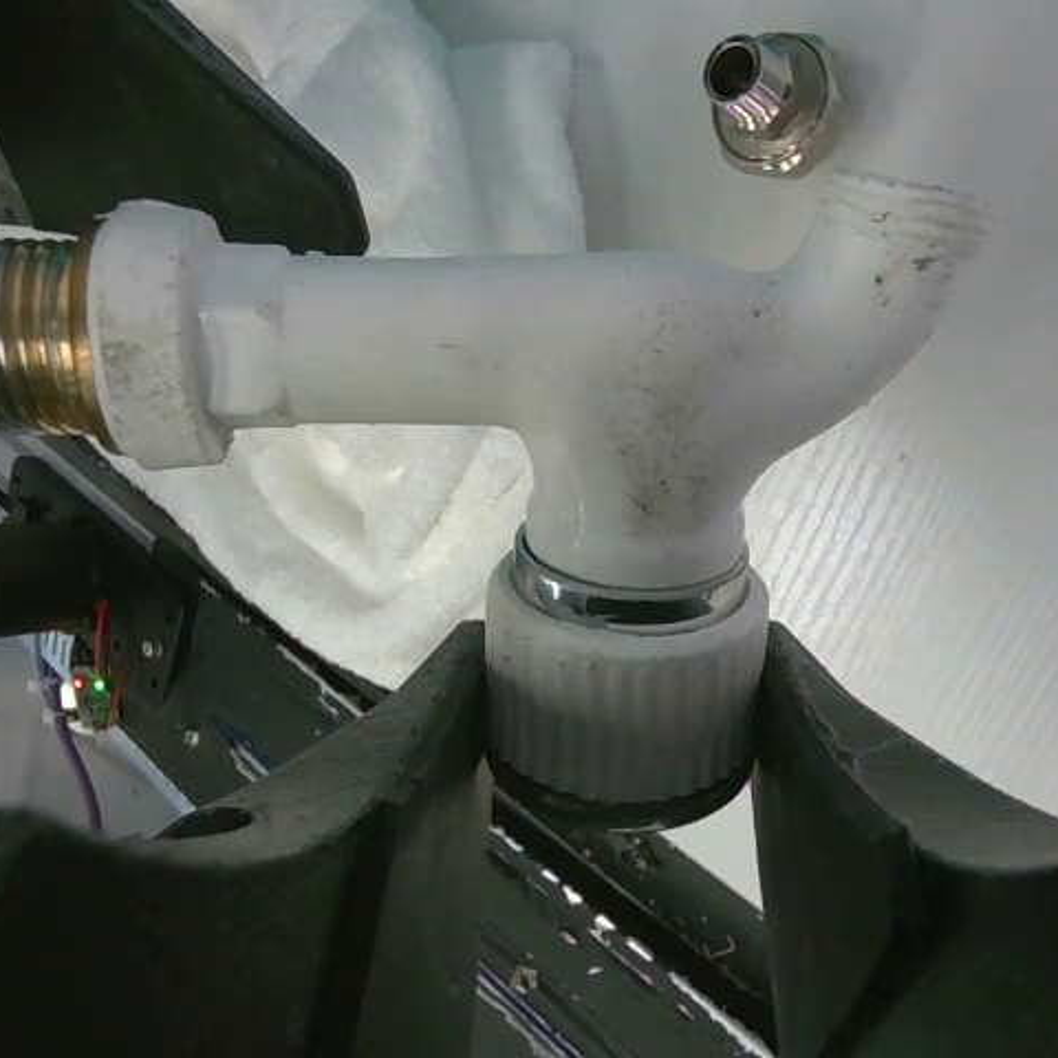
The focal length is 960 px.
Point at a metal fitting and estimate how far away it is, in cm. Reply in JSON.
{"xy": [772, 89], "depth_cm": 26.4}
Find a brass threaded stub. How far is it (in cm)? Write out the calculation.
Pixel: (18, 347)
Opposite edges: (13, 240), (33, 431)
Size in the image = sqrt((33 - 13)^2 + (431 - 240)^2) = 192 px
True size: about 1.9 cm
Depth = focal length * true size / size in the image = 960 * 1.9 / 192 = 9.5 cm
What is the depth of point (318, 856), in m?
0.060
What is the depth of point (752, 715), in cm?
11.9
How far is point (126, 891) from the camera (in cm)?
4.1
